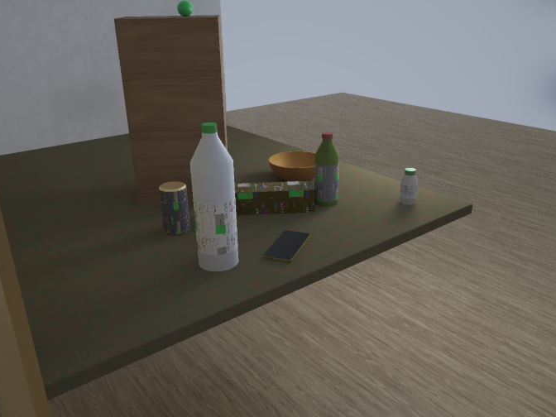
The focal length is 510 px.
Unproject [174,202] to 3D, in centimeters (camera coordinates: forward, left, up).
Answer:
(123.2, 24.8, 1.5)

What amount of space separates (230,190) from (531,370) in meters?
1.50

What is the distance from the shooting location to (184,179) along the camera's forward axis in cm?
144.1

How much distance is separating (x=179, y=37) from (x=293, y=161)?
58.5cm

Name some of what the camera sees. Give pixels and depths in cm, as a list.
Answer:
- bottle [326, 173]: 138.6 cm
- phone [286, 246]: 118.2 cm
- bowl [294, 162]: 171.7 cm

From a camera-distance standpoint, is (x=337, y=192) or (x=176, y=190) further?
(x=337, y=192)

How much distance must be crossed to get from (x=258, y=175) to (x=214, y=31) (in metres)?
0.52

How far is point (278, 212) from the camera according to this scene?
54.47 inches

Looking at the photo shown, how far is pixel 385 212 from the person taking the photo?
4.532 feet

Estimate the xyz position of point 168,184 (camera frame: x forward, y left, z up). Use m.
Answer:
(1.253, 0.268, 0.058)

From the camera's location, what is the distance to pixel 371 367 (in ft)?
6.34

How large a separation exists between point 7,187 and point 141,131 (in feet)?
1.83

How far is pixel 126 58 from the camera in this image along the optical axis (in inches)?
51.46

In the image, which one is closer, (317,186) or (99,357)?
(99,357)

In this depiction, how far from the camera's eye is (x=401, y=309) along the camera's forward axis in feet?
7.51

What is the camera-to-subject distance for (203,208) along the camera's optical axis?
1.05m

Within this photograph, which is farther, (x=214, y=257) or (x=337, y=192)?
(x=337, y=192)

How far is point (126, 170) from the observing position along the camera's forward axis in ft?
5.76
